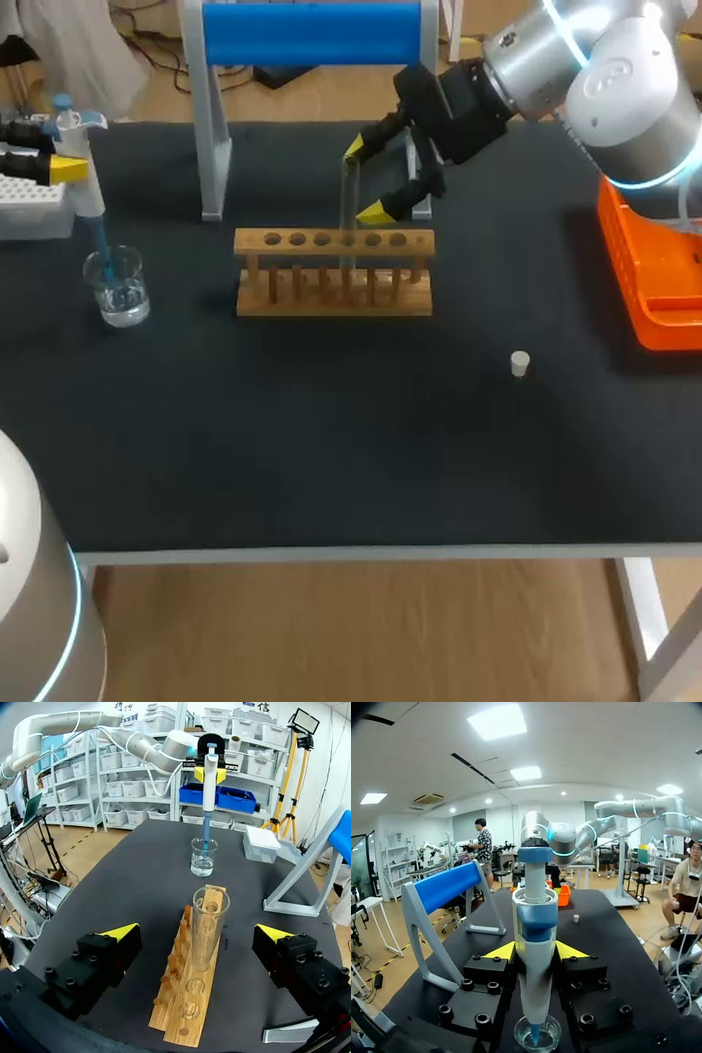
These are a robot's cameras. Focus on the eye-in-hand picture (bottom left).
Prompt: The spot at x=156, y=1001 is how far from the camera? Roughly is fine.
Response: about 17 centimeters

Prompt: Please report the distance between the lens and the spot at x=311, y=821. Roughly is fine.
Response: about 163 centimeters

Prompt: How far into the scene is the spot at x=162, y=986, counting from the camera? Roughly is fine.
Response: about 20 centimeters

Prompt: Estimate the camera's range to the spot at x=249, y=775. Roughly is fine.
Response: about 125 centimeters

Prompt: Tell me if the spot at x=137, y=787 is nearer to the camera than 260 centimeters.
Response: yes

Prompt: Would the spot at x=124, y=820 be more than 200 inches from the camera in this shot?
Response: no

